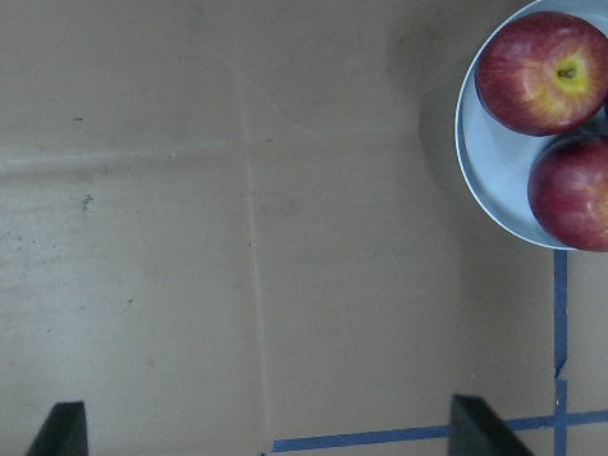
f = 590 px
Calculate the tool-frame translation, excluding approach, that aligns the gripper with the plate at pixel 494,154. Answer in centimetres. right: 19, up: 6
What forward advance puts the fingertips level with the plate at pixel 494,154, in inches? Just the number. 11
